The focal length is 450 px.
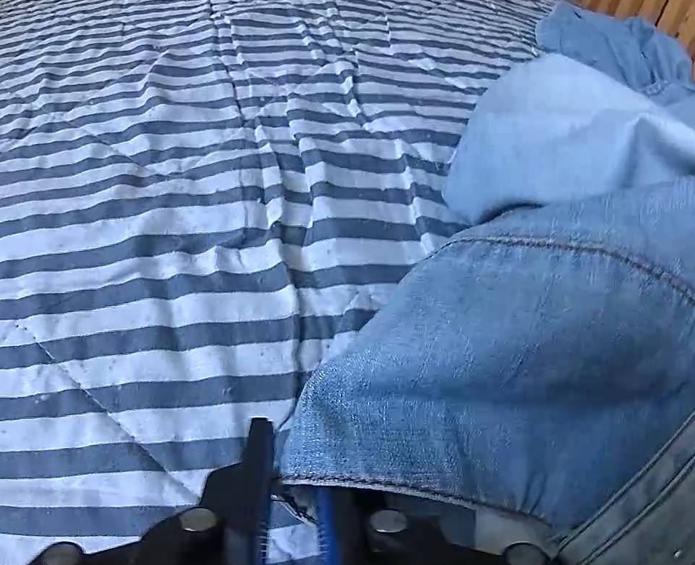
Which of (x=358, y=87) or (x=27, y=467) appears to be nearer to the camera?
(x=27, y=467)

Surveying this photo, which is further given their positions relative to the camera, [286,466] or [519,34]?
[519,34]

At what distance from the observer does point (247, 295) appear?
171mm

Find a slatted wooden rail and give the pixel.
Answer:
(675,9)

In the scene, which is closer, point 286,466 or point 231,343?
point 286,466

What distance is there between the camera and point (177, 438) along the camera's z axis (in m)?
0.13

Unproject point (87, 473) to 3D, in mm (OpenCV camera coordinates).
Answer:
(-83, 61, 118)

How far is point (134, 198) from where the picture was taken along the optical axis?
0.641 feet

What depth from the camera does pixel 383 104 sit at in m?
0.28

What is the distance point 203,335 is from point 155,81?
8.01 inches

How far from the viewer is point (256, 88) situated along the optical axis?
0.893 feet

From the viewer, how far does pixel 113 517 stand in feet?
0.37

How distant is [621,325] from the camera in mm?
96

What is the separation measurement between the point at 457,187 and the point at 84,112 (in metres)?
0.23

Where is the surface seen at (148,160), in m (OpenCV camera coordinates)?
(-0.105, -0.068, 0.219)

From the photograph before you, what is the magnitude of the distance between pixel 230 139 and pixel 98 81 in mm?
125

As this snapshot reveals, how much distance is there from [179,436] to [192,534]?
7.1 centimetres

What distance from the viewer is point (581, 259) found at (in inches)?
3.98
